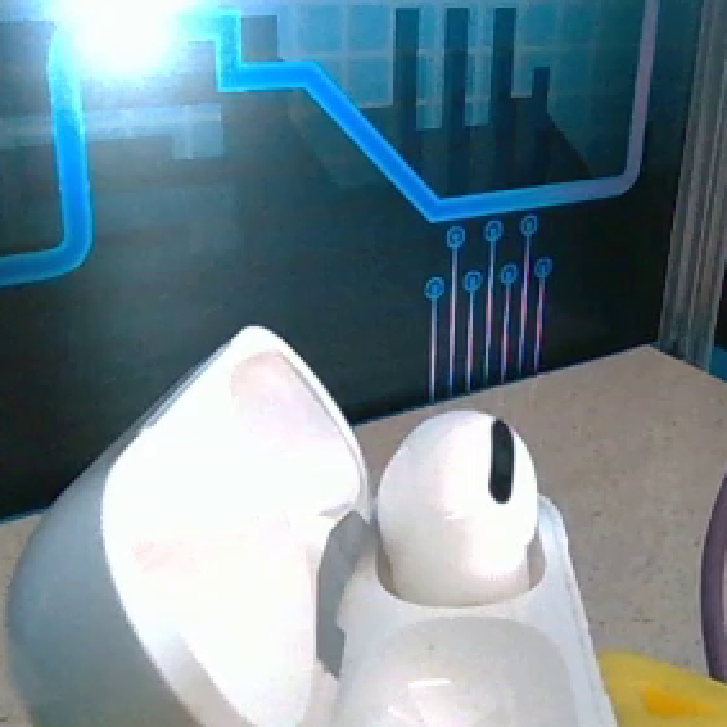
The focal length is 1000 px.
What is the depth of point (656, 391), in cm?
82.8
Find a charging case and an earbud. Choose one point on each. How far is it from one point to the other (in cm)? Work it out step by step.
Charging case: at (214, 640), depth ≈ 5.5 cm
Earbud: at (458, 486), depth ≈ 8.4 cm
Gap across the image ≈ 1.4 cm
Depth gap = 8.4 - 5.5 = 2.9 cm
Total distance = sqrt(gap across the image^2 + depth gap^2) = sqrt(1.4^2 + 2.9^2) = 3.2 cm
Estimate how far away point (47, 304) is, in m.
0.61
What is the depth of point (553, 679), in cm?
6.7
